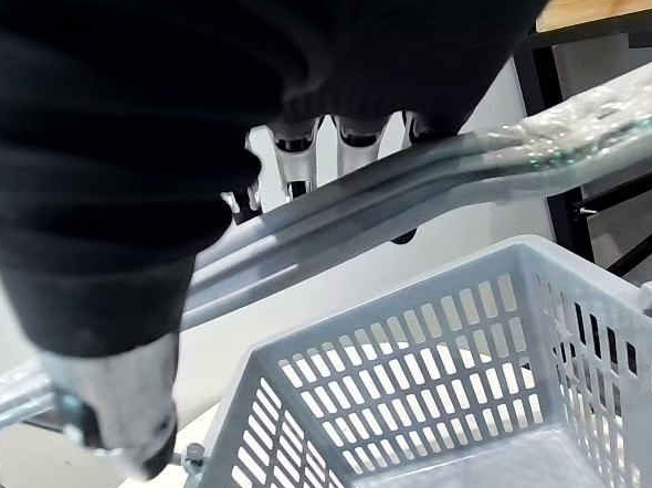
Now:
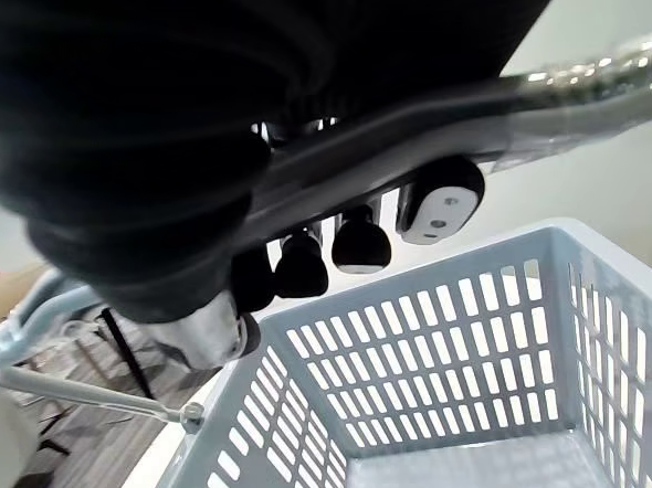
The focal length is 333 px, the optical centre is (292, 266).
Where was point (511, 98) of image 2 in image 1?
moved
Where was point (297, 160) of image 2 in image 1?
moved
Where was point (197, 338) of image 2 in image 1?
on the gripper
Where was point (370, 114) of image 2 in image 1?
moved
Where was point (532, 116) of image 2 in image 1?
moved
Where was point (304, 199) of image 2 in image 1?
moved
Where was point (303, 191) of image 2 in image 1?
moved
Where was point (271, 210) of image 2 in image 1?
moved
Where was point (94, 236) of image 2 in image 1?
on the gripper
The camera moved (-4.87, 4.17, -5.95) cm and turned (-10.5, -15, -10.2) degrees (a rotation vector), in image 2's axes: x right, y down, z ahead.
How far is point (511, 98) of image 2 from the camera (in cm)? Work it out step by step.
In image 1: it moved, so can't triangulate
Depth by eye ~ 6.2 cm
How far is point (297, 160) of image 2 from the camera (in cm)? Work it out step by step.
In image 1: it moved, so can't triangulate
Depth by eye ~ 6.9 cm
